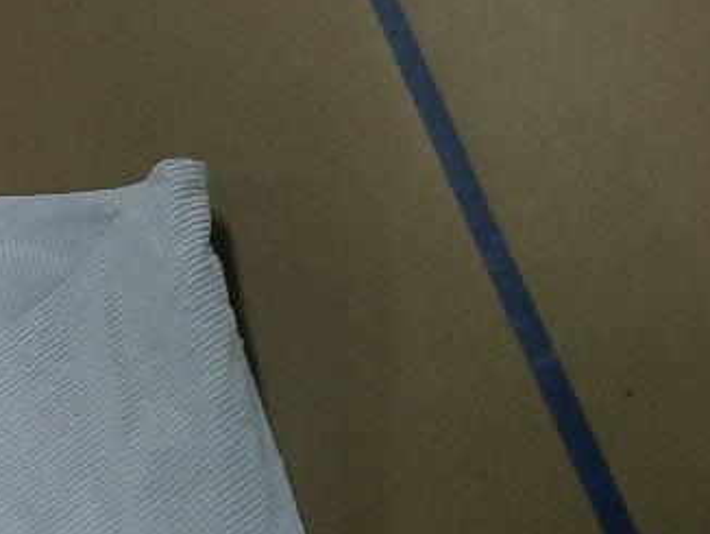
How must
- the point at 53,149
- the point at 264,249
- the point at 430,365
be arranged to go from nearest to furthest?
the point at 430,365 → the point at 264,249 → the point at 53,149

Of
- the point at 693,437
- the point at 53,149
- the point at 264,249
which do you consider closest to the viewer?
the point at 693,437

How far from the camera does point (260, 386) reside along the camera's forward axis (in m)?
0.364

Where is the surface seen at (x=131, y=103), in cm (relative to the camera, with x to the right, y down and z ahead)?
(-9.0, -6.6, 40.6)

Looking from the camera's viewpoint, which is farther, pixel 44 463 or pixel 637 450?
pixel 44 463

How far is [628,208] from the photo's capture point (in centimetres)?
34.6

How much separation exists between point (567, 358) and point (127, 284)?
0.512ft

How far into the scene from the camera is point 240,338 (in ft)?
1.136

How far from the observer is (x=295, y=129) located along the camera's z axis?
0.385 meters

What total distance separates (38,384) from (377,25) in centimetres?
18.7

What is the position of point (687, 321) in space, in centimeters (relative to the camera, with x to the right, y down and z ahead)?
(10.9, 1.8, 33.1)

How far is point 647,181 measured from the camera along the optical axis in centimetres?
34.6

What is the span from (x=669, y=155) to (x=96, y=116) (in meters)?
0.222

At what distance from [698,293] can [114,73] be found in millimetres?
242

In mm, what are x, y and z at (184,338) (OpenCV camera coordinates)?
(-57, 24, 338)

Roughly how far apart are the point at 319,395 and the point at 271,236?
0.207ft

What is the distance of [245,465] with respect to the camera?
0.329 metres

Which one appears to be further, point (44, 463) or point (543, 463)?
point (44, 463)

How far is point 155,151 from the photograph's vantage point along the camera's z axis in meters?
0.398

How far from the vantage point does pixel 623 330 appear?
0.336 metres

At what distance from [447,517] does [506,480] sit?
2.3cm

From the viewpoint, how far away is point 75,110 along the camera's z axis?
16.23 inches

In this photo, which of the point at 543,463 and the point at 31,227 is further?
the point at 31,227
